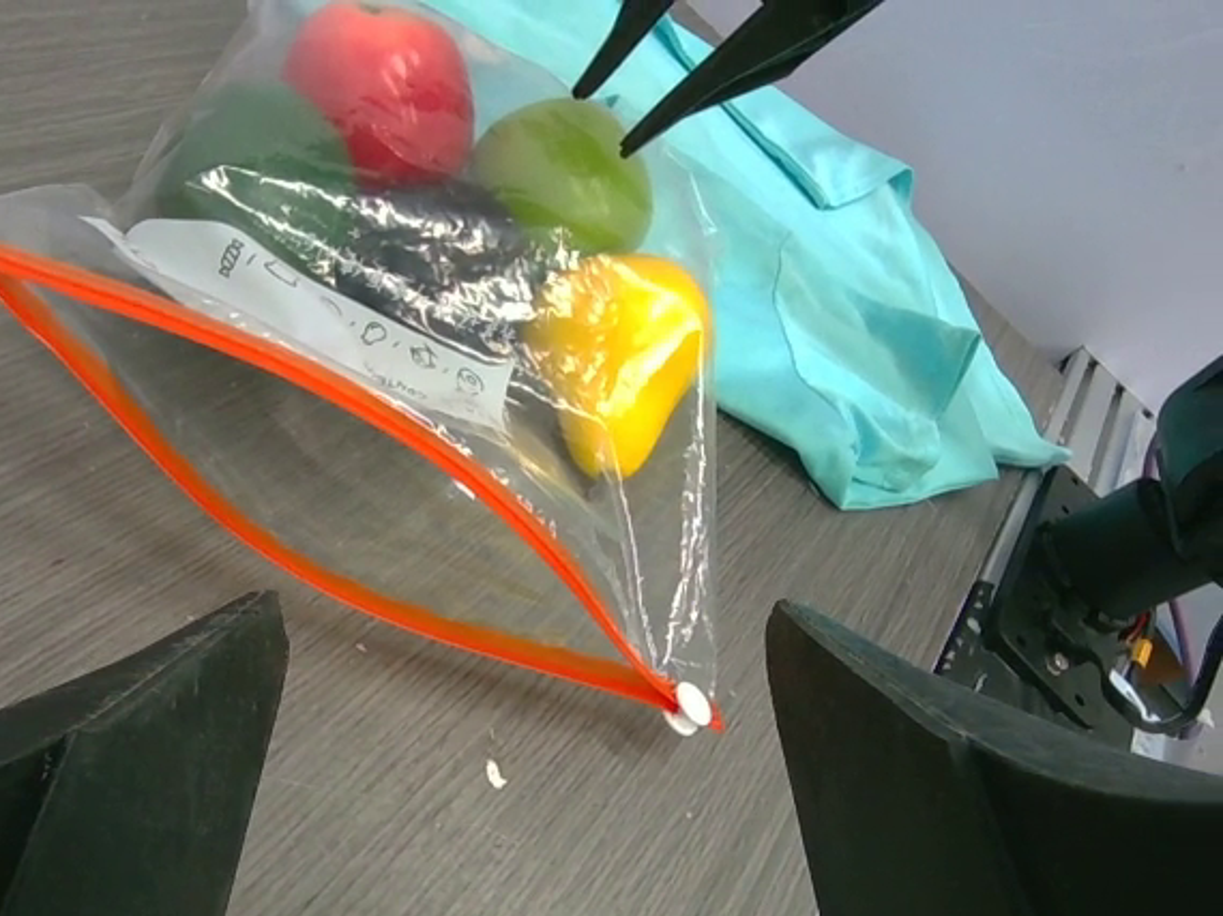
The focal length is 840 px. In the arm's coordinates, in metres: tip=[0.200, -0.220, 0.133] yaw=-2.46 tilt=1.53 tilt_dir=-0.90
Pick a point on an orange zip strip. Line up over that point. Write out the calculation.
Orange zip strip: at (1, 267)
Where the gripper would land: (343, 808)
Error right in the image: about -0.113 m
Error up in the image: about 0.077 m
Image right, in the arm's axes = (cos(yaw), sin(yaw)) = (cos(-2.46), sin(-2.46)) = (-0.777, -0.630)
Image up, in the arm's axes = (-sin(yaw), cos(yaw)) = (0.630, -0.777)
Move = error right * image right + error up * image up = -0.113 * (-0.777, -0.630) + 0.077 * (0.630, -0.777) = (0.136, 0.011) m
New position = tip + move = (0.200, -0.220) + (0.136, 0.011) = (0.336, -0.209) m
Distance to move = sqrt(0.136^2 + 0.011^2) = 0.136 m
Lined up already (within 0.02 m)? 0.136 >= 0.02, so no
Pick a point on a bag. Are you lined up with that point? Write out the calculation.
Bag: at (387, 305)
Where the gripper would land: (343, 808)
Error right in the image: about -0.022 m, ignoring height (the point only appears right of the landing spot because of the viewpoint)
Error up in the image: about 0.146 m
Image right, in the arm's axes = (cos(yaw), sin(yaw)) = (cos(-2.46), sin(-2.46)) = (-0.777, -0.630)
Image up, in the arm's axes = (-sin(yaw), cos(yaw)) = (0.630, -0.777)
Move = error right * image right + error up * image up = -0.022 * (-0.777, -0.630) + 0.146 * (0.630, -0.777) = (0.109, -0.100) m
New position = tip + move = (0.200, -0.220) + (0.109, -0.100) = (0.309, -0.320) m
Distance to move = sqrt(0.109^2 + (-0.100)^2) = 0.148 m
Lined up (within 0.02 m)? 0.148 >= 0.02, so no
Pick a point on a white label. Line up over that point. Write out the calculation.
White label: at (209, 267)
Where the gripper would land: (343, 808)
Error right in the image: about -0.076 m
Error up in the image: about 0.126 m
Image right, in the arm's axes = (cos(yaw), sin(yaw)) = (cos(-2.46), sin(-2.46)) = (-0.777, -0.630)
Image up, in the arm's axes = (-sin(yaw), cos(yaw)) = (0.630, -0.777)
Move = error right * image right + error up * image up = -0.076 * (-0.777, -0.630) + 0.126 * (0.630, -0.777) = (0.138, -0.050) m
New position = tip + move = (0.200, -0.220) + (0.138, -0.050) = (0.338, -0.270) m
Distance to move = sqrt(0.138^2 + (-0.050)^2) = 0.147 m
Lined up already (within 0.02 m)? 0.147 >= 0.02, so no
